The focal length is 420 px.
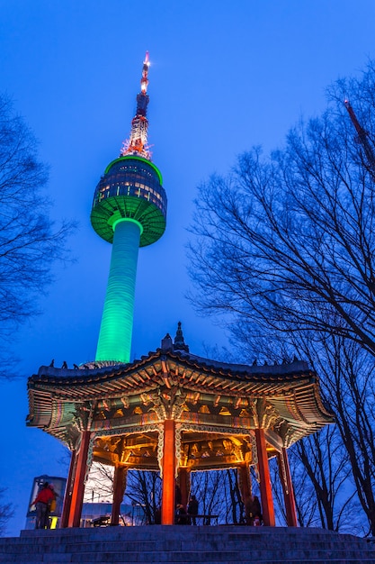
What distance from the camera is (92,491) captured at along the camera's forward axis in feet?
106

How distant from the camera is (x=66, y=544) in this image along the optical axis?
9.56 metres

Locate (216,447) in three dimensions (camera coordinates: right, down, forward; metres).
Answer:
(1.21, 6.96, 17.53)

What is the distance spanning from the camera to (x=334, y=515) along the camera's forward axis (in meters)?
45.4

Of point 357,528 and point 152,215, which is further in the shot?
point 152,215

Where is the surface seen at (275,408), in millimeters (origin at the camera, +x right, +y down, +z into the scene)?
(3192, 4576, 15055)

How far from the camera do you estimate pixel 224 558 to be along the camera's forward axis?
848 centimetres

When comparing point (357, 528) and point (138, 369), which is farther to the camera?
point (357, 528)

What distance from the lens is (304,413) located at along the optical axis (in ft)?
49.5

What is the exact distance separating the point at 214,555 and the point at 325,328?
211 inches

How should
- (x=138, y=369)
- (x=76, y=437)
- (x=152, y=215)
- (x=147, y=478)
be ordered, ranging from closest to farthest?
1. (x=138, y=369)
2. (x=76, y=437)
3. (x=147, y=478)
4. (x=152, y=215)

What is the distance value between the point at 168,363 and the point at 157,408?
185 cm

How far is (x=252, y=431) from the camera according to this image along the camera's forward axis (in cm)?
1389

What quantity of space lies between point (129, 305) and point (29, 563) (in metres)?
35.7

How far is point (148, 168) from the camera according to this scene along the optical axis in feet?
192

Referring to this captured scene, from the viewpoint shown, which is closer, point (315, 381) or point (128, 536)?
point (128, 536)

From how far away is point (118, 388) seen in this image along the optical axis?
1358 centimetres

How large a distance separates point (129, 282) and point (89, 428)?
105ft

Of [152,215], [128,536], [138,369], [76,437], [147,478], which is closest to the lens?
[128,536]

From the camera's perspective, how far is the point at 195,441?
57.4 feet

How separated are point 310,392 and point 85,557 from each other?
27.3 feet

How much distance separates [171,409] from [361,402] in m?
8.61

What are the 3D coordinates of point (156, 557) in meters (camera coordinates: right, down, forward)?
(-0.62, 5.43, 8.22)
